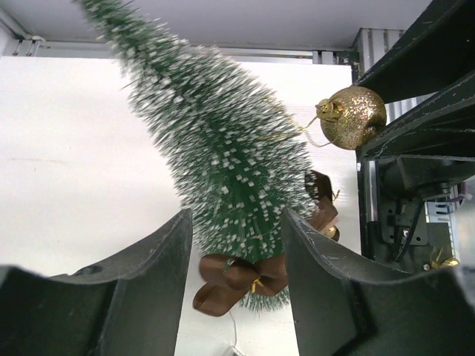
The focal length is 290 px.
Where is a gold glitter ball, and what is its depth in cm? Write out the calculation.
Pixel: (352, 116)
Endpoints: (324, 132), (382, 100)
Apparent size = √((382 - 324)² + (132 - 100)²) = 66 px
True size ≈ 3.7 cm
Distance = focal length · true size / apparent size = 290 · 3.7 / 66 = 16.3 cm
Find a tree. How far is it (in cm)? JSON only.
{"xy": [221, 129], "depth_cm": 14.9}
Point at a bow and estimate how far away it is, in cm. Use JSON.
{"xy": [230, 276], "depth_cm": 17.6}
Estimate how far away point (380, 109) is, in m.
0.162
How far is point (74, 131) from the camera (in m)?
0.531
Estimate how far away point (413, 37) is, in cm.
16.1
